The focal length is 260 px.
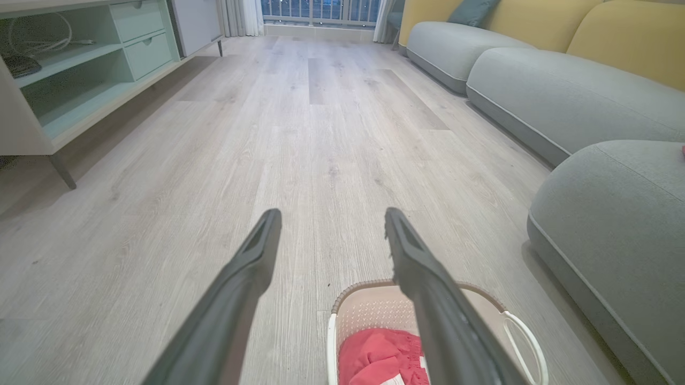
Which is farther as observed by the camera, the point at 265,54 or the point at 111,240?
the point at 265,54

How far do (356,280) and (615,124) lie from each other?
3.356 feet

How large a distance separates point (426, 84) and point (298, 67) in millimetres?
1078

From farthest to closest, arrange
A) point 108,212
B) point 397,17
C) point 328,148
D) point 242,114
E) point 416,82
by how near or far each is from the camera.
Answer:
1. point 397,17
2. point 416,82
3. point 242,114
4. point 328,148
5. point 108,212

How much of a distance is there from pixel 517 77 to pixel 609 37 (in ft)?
2.205

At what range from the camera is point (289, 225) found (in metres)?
0.770

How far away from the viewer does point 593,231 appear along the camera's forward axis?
0.518 meters

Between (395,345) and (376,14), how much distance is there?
417.1cm

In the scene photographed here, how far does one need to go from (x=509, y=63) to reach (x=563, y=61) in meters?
0.243

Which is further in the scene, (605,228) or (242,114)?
(242,114)

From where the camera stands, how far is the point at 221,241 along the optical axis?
27.97 inches

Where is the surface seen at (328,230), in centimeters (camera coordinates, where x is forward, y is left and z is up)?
(76.7, 3.2, -13.5)

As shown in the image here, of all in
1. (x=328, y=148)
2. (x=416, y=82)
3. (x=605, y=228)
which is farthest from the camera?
(x=416, y=82)

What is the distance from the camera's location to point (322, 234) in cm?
75.5

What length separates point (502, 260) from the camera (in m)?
0.715

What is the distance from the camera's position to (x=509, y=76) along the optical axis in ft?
4.388

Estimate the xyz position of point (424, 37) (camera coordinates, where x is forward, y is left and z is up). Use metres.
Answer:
(2.288, -0.755, 1.310)

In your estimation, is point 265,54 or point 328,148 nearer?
point 328,148

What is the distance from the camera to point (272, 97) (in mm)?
1618

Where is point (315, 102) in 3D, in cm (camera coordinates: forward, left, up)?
(159.5, 14.8, 50.5)

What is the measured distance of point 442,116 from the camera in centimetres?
155.4

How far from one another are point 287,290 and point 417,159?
782 mm

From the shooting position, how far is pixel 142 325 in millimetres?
526
